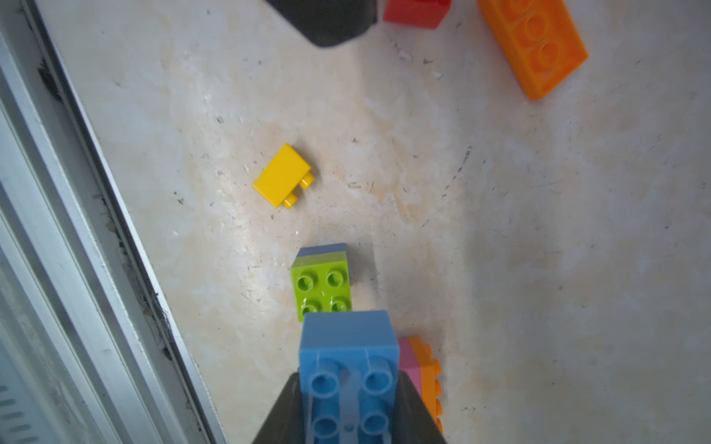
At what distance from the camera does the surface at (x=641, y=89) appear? Its depth is about 15.9 cm.
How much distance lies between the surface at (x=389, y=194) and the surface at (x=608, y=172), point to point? It comes to 14.9 cm.
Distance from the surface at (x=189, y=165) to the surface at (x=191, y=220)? They're about 3.3 cm apart.
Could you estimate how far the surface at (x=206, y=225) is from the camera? About 16.6 cm from the camera.
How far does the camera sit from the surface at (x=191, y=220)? Roughly 16.5 cm.
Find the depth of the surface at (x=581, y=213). 17.4 cm.
